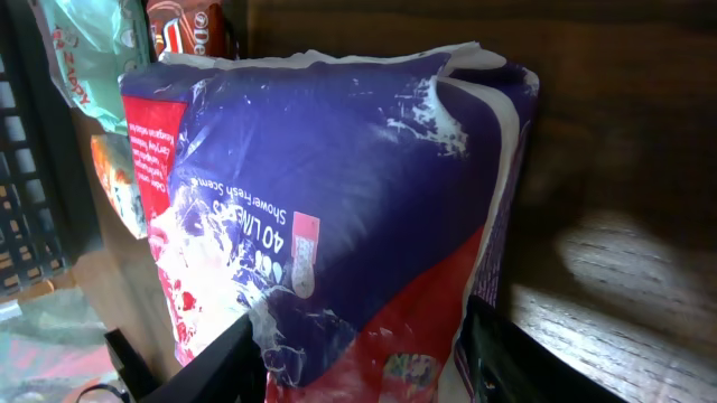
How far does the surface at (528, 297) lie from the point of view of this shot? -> ~3.9 in
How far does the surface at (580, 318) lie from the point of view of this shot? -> ~3.6 in
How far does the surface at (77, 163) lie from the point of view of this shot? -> ~17.7 in
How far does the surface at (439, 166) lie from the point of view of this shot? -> ~2.2 in
